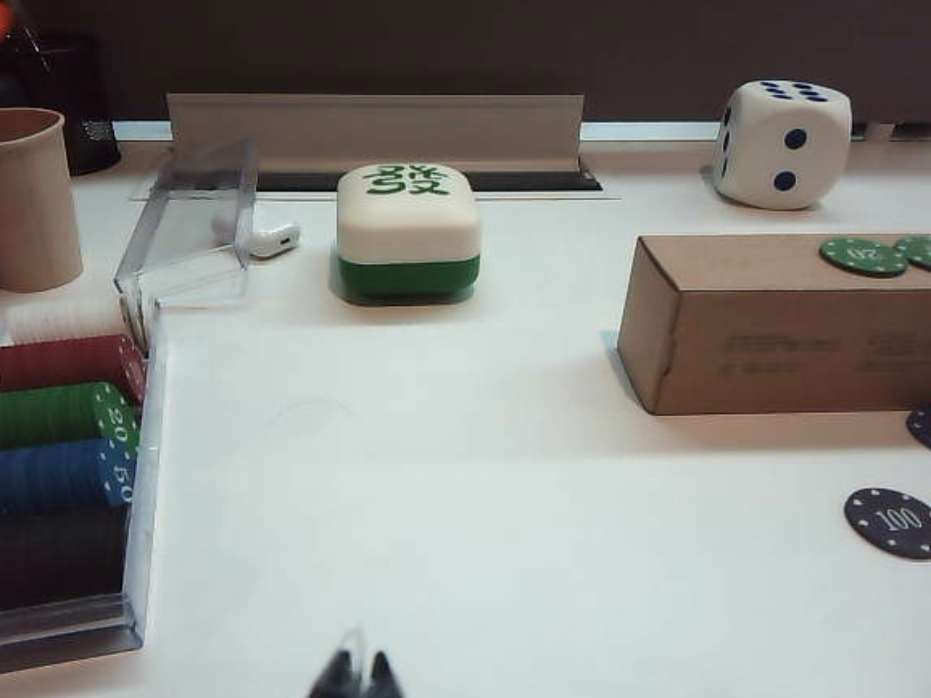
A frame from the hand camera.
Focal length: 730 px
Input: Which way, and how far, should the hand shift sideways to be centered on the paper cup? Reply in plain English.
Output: To be in line with the paper cup, the fingertips should slide 22.9cm to the left.
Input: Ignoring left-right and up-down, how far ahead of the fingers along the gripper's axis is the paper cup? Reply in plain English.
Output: Along the tool axis, the paper cup sits beyond the tool tip by 34.8cm.
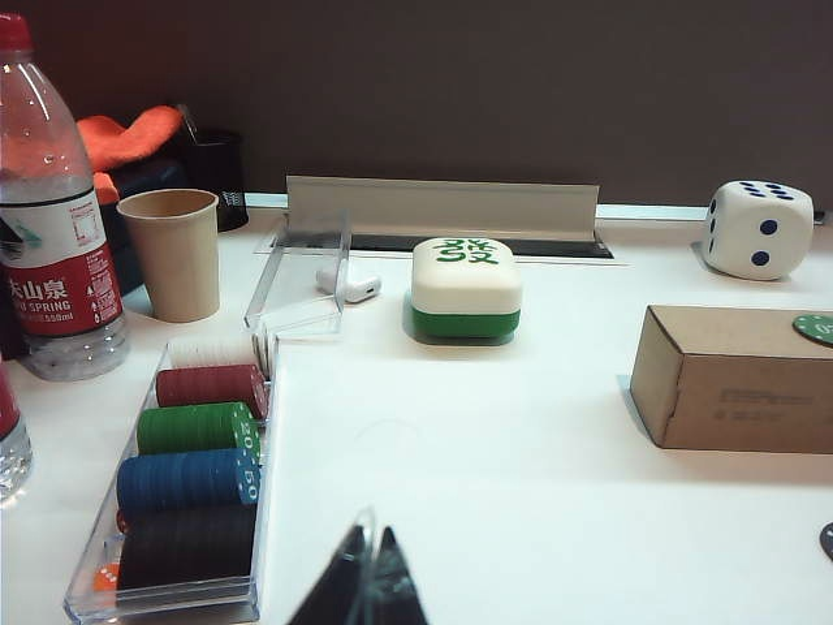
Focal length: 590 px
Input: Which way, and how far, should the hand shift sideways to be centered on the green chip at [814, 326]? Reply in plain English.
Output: To be in line with the green chip at [814, 326], the fingertips should slide 24.5cm to the right.
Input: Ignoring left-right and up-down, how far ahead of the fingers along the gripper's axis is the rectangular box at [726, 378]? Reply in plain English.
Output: Along the tool axis, the rectangular box at [726, 378] sits beyond the tool tip by 22.0cm.
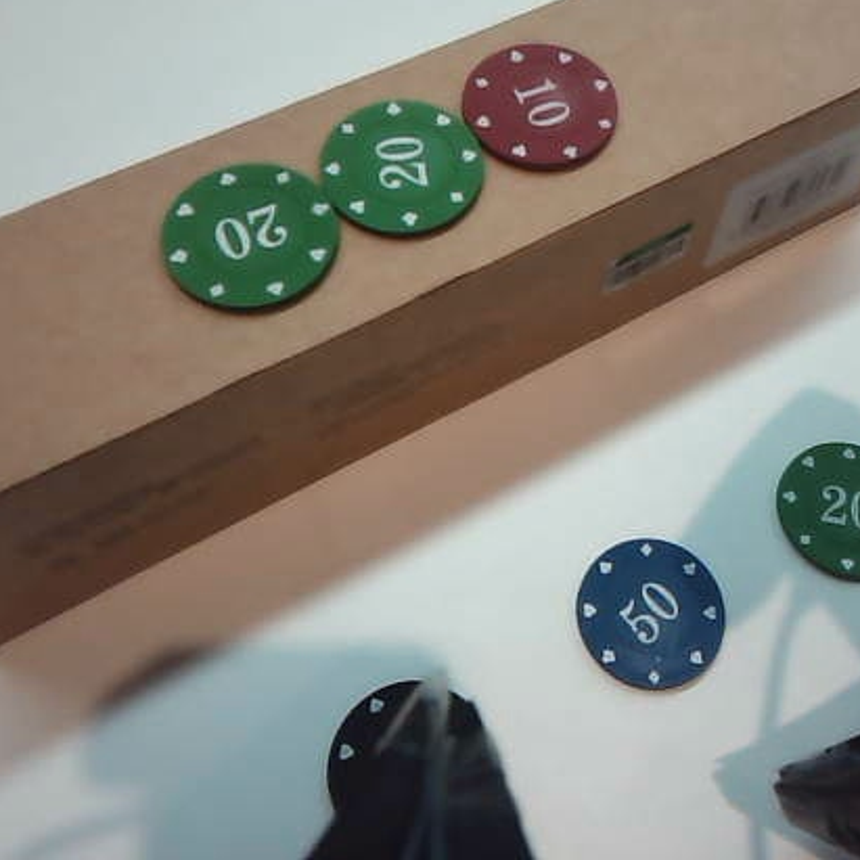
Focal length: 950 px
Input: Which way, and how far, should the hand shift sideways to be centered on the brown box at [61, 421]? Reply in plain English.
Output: To be in line with the brown box, the fingertips should slide 8.8cm to the left.
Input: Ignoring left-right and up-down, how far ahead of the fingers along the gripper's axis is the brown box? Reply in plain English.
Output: Along the tool axis, the brown box sits beyond the tool tip by 9.9cm.
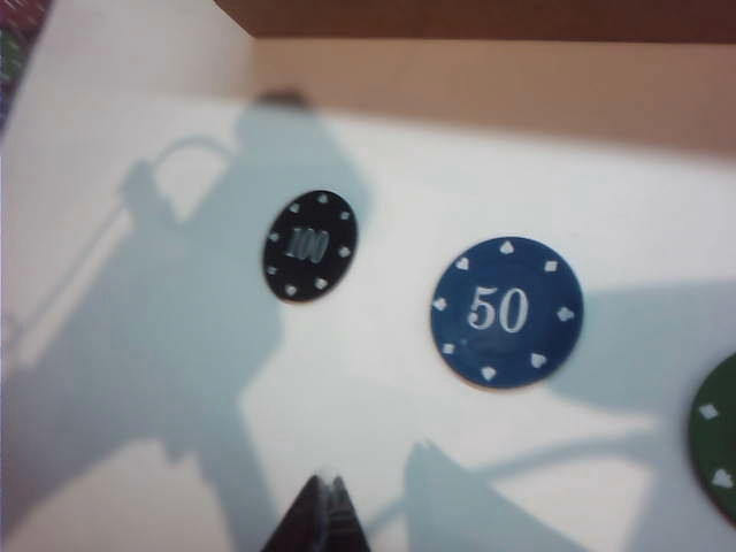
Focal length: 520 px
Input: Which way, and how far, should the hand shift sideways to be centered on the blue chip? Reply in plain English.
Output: To be in line with the blue chip, the fingertips should slide 4.2cm to the right.
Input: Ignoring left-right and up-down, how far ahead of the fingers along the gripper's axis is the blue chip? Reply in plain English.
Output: Along the tool axis, the blue chip sits beyond the tool tip by 4.8cm.
